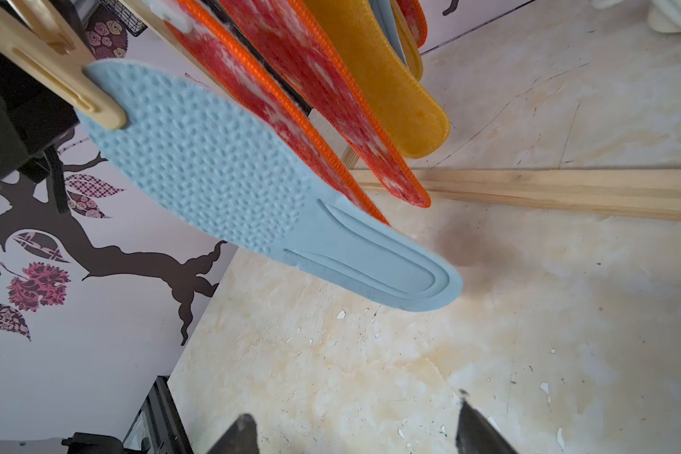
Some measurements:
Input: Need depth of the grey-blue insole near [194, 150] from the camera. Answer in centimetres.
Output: 12.9 cm
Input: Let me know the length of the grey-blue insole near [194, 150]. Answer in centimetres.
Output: 18.1 cm
